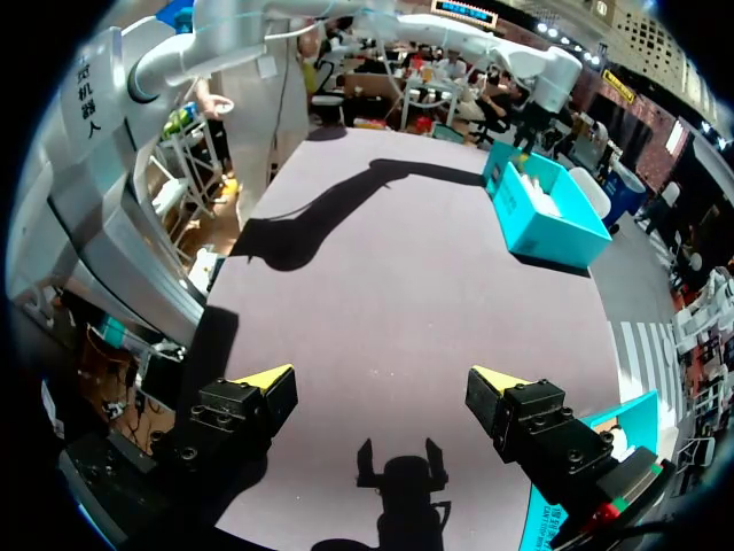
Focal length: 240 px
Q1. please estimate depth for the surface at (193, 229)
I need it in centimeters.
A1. 145.3 cm

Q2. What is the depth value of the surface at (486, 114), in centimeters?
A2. 217.2 cm

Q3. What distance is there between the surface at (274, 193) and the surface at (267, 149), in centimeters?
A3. 47.9 cm

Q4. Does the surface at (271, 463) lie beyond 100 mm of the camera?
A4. Yes

